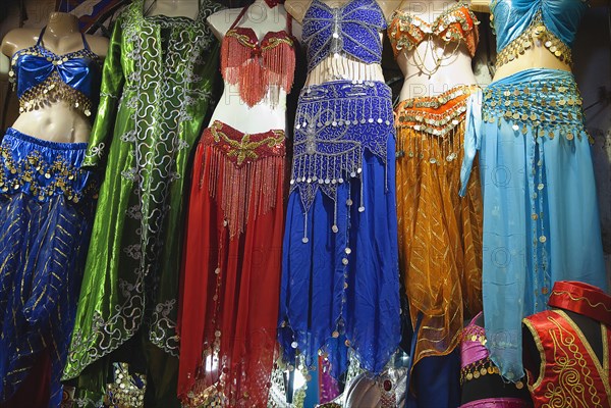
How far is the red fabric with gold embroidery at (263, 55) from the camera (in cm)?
274.2
